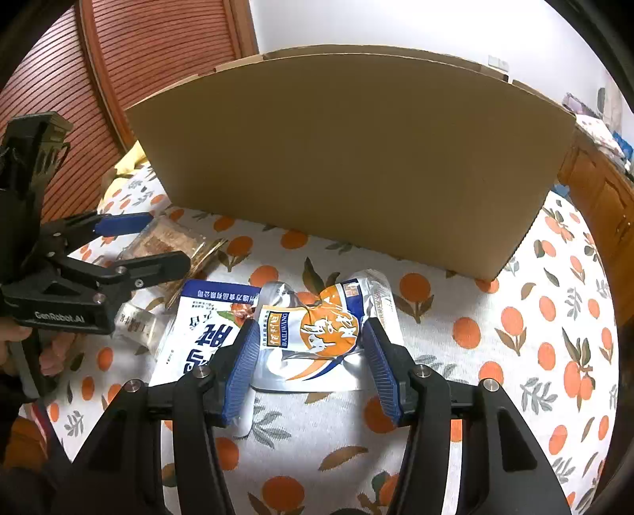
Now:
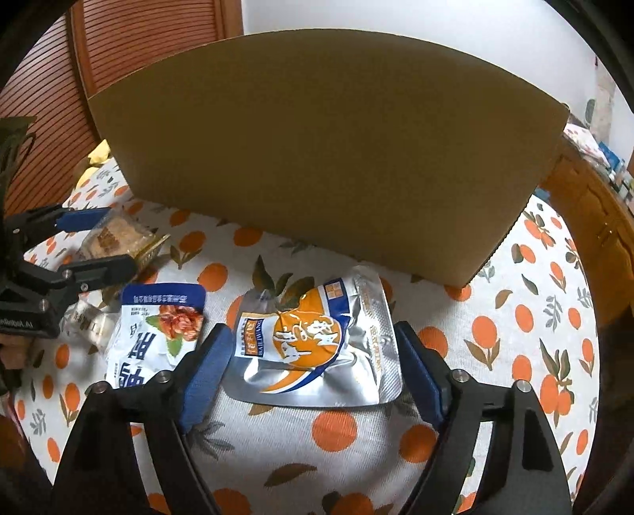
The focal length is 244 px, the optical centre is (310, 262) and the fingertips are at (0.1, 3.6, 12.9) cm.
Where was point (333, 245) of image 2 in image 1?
[372, 245]
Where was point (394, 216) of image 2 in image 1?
[423, 217]
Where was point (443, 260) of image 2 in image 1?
[471, 257]
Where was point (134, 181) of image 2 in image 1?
[173, 189]
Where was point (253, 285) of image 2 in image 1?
[303, 285]
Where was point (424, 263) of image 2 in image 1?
[455, 260]
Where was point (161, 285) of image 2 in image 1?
[219, 283]
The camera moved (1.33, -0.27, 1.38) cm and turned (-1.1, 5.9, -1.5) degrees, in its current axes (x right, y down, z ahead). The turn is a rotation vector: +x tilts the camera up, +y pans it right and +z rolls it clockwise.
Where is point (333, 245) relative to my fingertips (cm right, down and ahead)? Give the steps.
Same point in image 1: (372, 245)
Lens distortion: too large to triangulate
Depth ≈ 15.0 cm
Right of the camera = (x − centre x) × depth ÷ focal length = (333 − 310) × 15.0 ÷ 244 = 1.4 cm
Down from the camera = (y − centre y) × depth ÷ focal length = (245 − 262) × 15.0 ÷ 244 = -1.0 cm
Offset = (right, down, depth) − fingertips = (1.4, -1.0, 15.0) − (0.1, 3.6, 12.9) = (1.3, -4.6, 2.1) cm
Would closing now pinch that exact spot? no
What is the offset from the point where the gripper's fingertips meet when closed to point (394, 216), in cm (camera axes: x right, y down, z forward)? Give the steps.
Same point in image 1: (423, 217)
Lens distortion: small
Corrected for the turn = (423, 217) rotated by (1.1, -5.9, 1.5) degrees = (395, 217)
Disparity in x = 395 − 394 = 1 px, too small to triangulate
Depth ≈ 11.2 cm
Right of the camera ≈ 4.1 cm
Down from the camera ≈ -2.2 cm
Offset = (right, down, depth) − fingertips = (4.1, -2.2, 11.2) − (0.1, 3.6, 12.9) = (4.0, -5.8, -1.7) cm
Would closing now pinch that exact spot? no
